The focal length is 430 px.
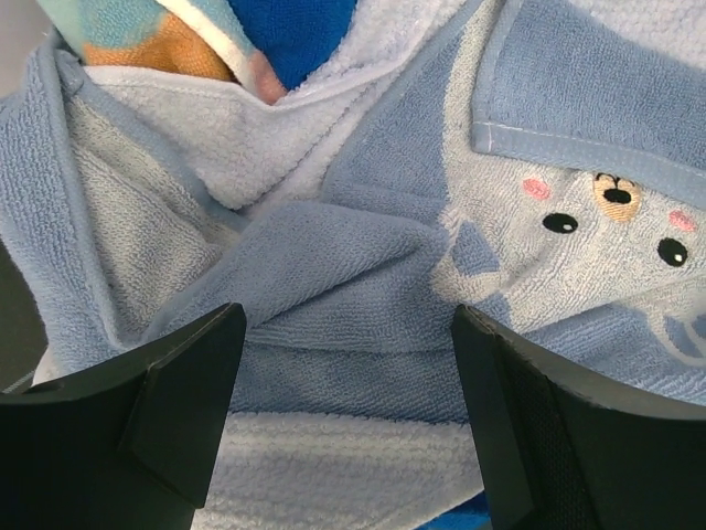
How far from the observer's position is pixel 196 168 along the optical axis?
6.45 inches

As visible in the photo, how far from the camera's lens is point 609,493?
62mm

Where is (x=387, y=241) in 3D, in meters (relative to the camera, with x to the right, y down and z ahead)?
(0.011, -0.008, 0.145)

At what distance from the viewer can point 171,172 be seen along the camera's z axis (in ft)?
0.527

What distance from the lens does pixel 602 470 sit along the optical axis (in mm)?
62

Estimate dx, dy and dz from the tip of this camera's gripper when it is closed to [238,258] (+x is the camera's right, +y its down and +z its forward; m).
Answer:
(-0.040, -0.020, 0.009)

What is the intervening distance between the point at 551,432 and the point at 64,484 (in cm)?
8.0

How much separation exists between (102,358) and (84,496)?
88mm

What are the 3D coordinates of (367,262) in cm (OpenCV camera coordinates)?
(0.4, -0.1, 14.5)

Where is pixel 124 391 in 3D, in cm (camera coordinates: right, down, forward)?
(-3.9, 2.2, 7.3)

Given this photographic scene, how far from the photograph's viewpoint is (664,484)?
0.054 meters

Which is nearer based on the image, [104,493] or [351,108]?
[104,493]

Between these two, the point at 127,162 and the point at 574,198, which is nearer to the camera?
the point at 127,162

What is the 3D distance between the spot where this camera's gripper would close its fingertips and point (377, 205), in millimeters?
44

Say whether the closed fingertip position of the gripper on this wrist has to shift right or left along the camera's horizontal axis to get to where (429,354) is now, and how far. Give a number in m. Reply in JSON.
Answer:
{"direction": "right", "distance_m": 0.028}

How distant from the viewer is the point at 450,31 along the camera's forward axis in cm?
17.2

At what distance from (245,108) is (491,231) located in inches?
3.99

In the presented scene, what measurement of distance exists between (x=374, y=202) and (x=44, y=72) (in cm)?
12.0

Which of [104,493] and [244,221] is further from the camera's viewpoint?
[244,221]

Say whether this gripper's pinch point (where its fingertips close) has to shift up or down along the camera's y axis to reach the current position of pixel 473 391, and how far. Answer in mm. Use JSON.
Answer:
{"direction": "down", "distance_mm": 20}

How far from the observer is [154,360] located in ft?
0.294

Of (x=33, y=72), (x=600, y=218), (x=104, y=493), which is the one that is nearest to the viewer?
(x=104, y=493)

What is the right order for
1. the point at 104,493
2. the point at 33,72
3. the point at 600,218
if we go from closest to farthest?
the point at 104,493
the point at 33,72
the point at 600,218

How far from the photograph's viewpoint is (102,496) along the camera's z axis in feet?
0.235

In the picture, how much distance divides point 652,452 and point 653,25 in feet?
0.656

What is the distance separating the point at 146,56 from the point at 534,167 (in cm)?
15.4

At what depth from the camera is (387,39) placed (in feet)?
0.545
